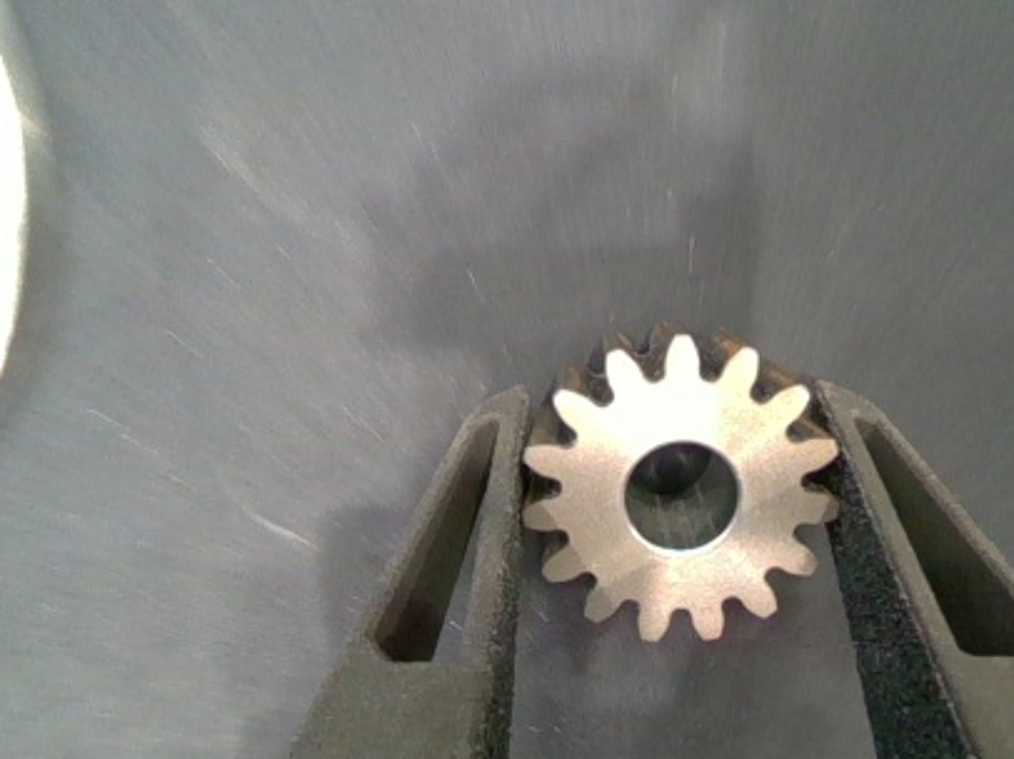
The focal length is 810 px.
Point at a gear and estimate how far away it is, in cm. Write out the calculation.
Location: (685, 500)
Edges: (681, 335), (681, 607)
Apparent size = 607 - 335 = 272 px
Actual size ~ 3.8 cm
Depth = focal length * actual size / apparent size = 810 * 3.8 / 272 = 11.3 cm
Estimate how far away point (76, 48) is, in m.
0.118
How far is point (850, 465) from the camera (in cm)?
10.0
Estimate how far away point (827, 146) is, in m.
0.124
